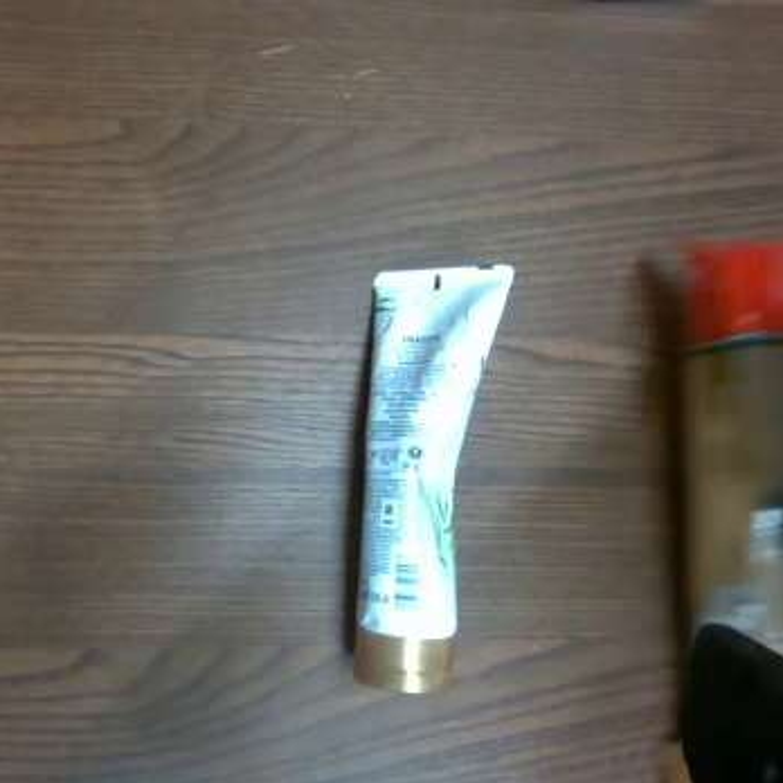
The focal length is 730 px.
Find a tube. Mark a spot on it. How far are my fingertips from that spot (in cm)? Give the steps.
Where the fingertips would meet: pixel (279, 665), depth ≈ 9.5 cm
Tube: pixel (439, 307), depth ≈ 37.2 cm
Ahead = object depth - fingertip depth = 37.2 - 9.5 = 27.7 cm
Right of the fingertips ≈ 7.9 cm
Down from the fingertips ≈ -8.5 cm
Distance = √(ahead² + right² + down²) = √(27.7² + 7.9² + (-8.5)²) = 30.0 cm
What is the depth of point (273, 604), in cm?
38.0
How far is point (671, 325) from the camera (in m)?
0.417
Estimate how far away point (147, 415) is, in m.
0.386
